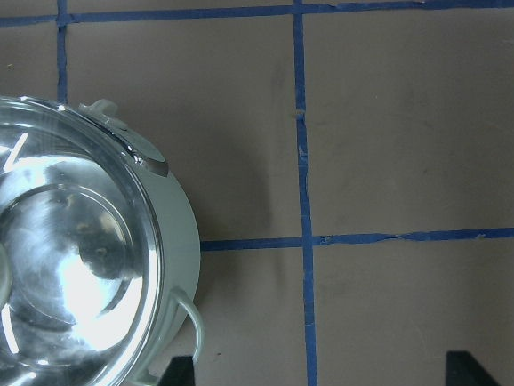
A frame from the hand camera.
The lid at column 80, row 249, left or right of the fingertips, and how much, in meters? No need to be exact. Left 0.20 m
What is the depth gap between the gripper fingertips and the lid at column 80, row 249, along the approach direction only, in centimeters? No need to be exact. 21 cm
